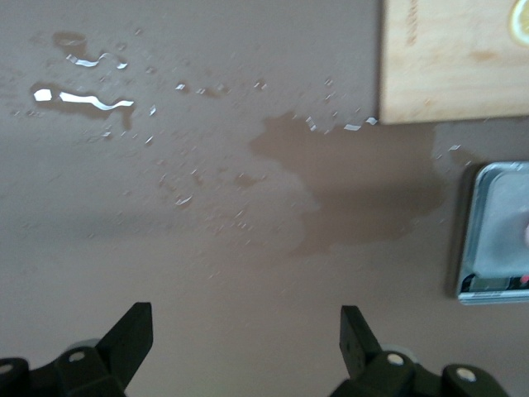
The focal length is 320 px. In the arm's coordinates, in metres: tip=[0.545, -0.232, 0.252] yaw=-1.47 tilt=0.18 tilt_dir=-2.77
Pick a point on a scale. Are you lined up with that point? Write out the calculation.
Scale: at (494, 255)
Where the gripper would land: (249, 198)
Offset right in the picture ≈ 0.318 m
Offset up in the picture ≈ -0.078 m
Picture right, in the arm's axes = (cos(yaw), sin(yaw)) = (cos(-1.47), sin(-1.47)) = (0.101, -0.995)
Picture up, in the arm's axes = (-sin(yaw), cos(yaw)) = (0.995, 0.101)
Move = offset right * picture right + offset up * picture up = 0.318 * (0.101, -0.995) + (-0.078) * (0.995, 0.101) = (-0.045, -0.324) m
Target = tip + move = (0.545, -0.232) + (-0.045, -0.324) = (0.500, -0.556) m
Distance to move = sqrt((-0.045)^2 + (-0.324)^2) = 0.327 m
Lined up (within 0.02 m)? 0.327 >= 0.02, so no
